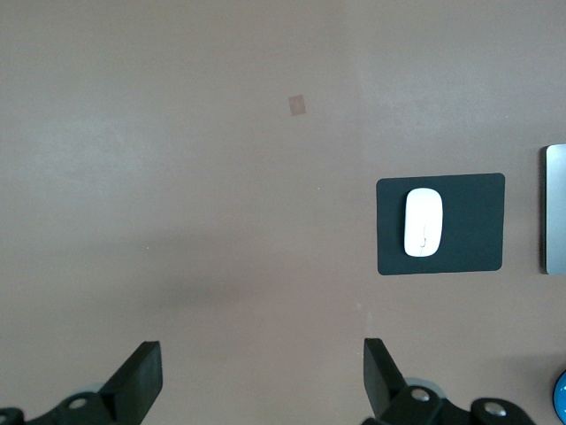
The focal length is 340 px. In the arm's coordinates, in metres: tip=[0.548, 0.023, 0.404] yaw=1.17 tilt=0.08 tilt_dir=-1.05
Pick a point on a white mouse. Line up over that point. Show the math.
White mouse: at (423, 208)
Where the gripper would land: (292, 215)
Gap right in the picture ≈ 0.209 m
Gap up in the picture ≈ 0.011 m
Picture right, in the arm's axes = (cos(yaw), sin(yaw)) = (cos(1.17), sin(1.17)) = (0.390, 0.921)
Picture up, in the arm's axes = (-sin(yaw), cos(yaw)) = (-0.921, 0.390)
Move = gap right × picture right + gap up × picture up = 0.209 × (0.390, 0.921) + 0.011 × (-0.921, 0.390) = (0.071, 0.197) m
Goal = tip + move = (0.548, 0.023) + (0.071, 0.197) = (0.619, 0.220) m
Distance to move = √(0.071² + 0.197²) = 0.209 m
Lined up to begin with (within 0.02 m)? 0.209 ≥ 0.02, so no
